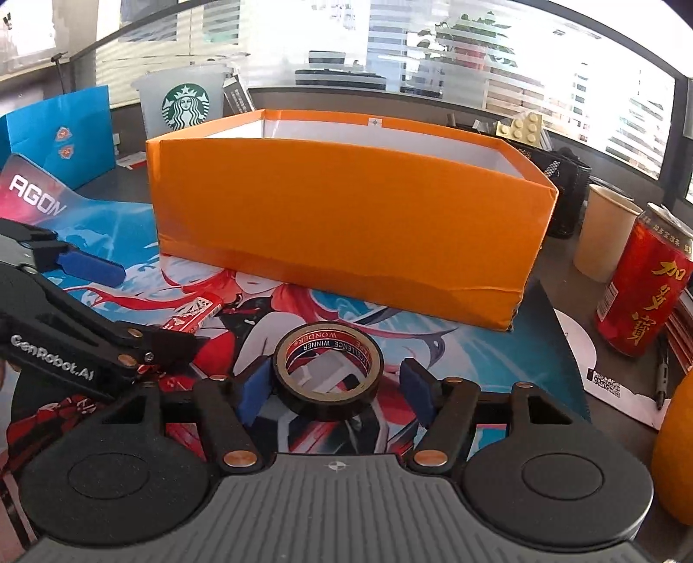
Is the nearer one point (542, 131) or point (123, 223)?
point (123, 223)

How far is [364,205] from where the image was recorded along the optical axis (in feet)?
0.592

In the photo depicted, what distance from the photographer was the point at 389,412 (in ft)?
0.503

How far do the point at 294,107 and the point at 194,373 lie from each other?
484 millimetres

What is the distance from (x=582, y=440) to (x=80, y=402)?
0.220 metres

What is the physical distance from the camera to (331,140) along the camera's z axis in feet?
1.155

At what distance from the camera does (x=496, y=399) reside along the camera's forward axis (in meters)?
0.085

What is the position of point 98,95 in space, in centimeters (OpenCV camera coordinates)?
(-47.4, -38.6, 43.3)

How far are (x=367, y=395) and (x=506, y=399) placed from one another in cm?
7.1

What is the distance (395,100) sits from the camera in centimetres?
43.6

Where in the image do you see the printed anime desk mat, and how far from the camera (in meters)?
(497, 341), 0.196 meters

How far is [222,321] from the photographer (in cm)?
20.0

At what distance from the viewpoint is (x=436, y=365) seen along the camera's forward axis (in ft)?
0.590

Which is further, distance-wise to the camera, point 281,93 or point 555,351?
point 281,93

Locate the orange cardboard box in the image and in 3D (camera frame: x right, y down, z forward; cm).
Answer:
(346, 225), at (0.7, -3.7, 19.1)

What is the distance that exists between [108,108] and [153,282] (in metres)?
0.549

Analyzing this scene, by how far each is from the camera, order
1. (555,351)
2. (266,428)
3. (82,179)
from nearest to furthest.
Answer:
(266,428) < (555,351) < (82,179)

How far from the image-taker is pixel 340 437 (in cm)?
14.1

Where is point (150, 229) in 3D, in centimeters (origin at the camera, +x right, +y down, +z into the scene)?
(-19.9, -6.3, 30.6)
